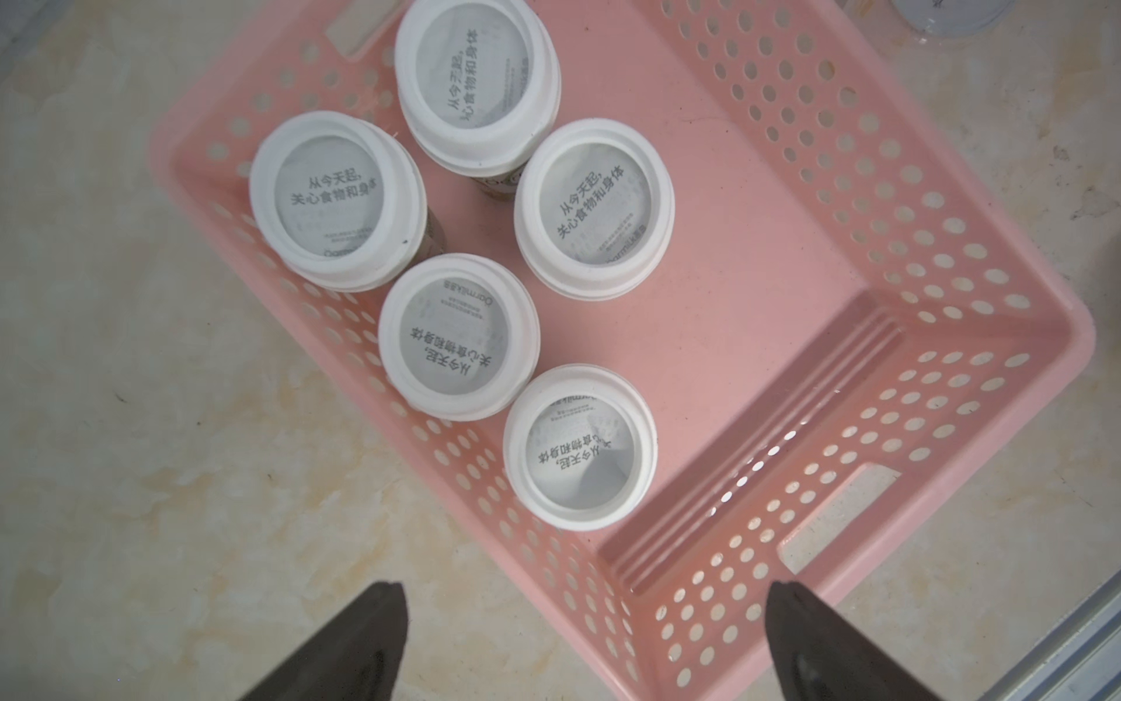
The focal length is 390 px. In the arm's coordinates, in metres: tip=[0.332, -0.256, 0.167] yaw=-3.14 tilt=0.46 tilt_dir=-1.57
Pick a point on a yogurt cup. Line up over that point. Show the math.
Yogurt cup: at (581, 434)
Spot straight below the gripper: (571, 482)
Gap right in the image ≈ 0.005 m
Gap up in the image ≈ 0.021 m
Image right, in the arm's axes = (cos(yaw), sin(yaw)) = (cos(-3.14), sin(-3.14)) = (-1.000, -0.002)
Image up, in the arm's axes = (-sin(yaw), cos(yaw)) = (0.002, -1.000)
Move = gap right * image right + gap up * image up = 0.005 * (-1.000, -0.002) + 0.021 * (0.002, -1.000) = (-0.005, -0.021) m
New position = tip + move = (0.332, -0.256) + (-0.005, -0.021) = (0.327, -0.277) m
Distance to move = sqrt((-0.005)^2 + (-0.021)^2) = 0.022 m
Lined up before moving (within 0.02 m)? 0.022 >= 0.02, so no
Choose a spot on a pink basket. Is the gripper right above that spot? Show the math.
Pink basket: at (850, 325)
Spot straight below the gripper: (571, 482)
Gap right in the image ≈ 0.170 m
Gap up in the image ≈ 0.074 m
Image right, in the arm's axes = (cos(yaw), sin(yaw)) = (cos(-3.14), sin(-3.14)) = (-1.000, -0.002)
Image up, in the arm's axes = (-sin(yaw), cos(yaw)) = (0.002, -1.000)
Move = gap right * image right + gap up * image up = 0.170 * (-1.000, -0.002) + 0.074 * (0.002, -1.000) = (-0.170, -0.074) m
New position = tip + move = (0.332, -0.256) + (-0.170, -0.074) = (0.162, -0.330) m
Distance to move = sqrt((-0.170)^2 + (-0.074)^2) = 0.185 m
Lined up (within 0.02 m)? 0.185 >= 0.02, so no
